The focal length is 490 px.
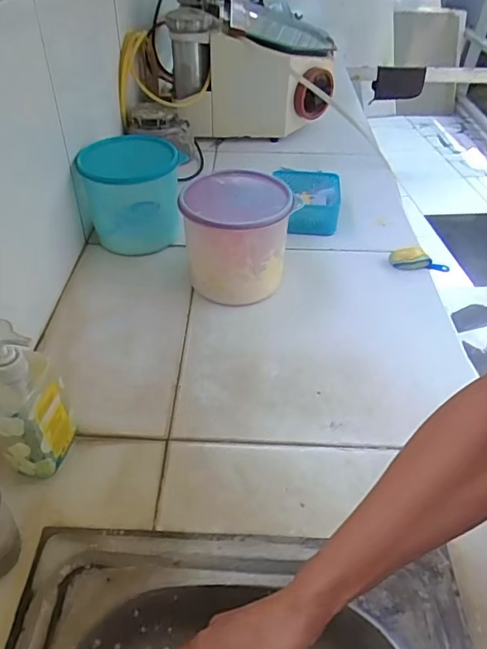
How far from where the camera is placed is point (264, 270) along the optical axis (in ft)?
2.340

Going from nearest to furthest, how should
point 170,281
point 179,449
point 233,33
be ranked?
1. point 179,449
2. point 170,281
3. point 233,33

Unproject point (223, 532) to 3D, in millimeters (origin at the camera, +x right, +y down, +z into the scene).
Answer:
(-21, 213, 510)

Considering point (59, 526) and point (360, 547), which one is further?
point (59, 526)

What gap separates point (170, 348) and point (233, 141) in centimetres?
67.6

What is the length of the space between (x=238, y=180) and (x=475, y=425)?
49.4cm

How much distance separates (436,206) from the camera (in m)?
2.611

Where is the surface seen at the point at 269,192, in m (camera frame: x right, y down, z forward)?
(0.038, -0.196, 0.713)

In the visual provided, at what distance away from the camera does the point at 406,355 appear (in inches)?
26.84

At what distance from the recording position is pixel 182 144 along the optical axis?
106.5 centimetres

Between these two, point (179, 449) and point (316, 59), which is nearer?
point (179, 449)

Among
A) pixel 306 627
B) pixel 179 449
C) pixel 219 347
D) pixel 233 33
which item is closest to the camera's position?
pixel 306 627

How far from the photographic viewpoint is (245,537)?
19.95 inches

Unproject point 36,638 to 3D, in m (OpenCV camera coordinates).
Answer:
(-0.184, 0.279, 0.442)

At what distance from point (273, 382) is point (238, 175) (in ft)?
1.080

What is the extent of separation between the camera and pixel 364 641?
1.588ft

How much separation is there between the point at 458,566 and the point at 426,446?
0.170 meters

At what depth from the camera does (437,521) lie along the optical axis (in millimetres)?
386

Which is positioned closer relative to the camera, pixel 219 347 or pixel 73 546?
pixel 73 546

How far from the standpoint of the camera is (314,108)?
1.139 m

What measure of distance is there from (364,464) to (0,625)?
0.392 m

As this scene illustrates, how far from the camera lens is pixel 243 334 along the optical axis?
710 millimetres

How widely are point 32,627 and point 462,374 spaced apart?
0.552 metres
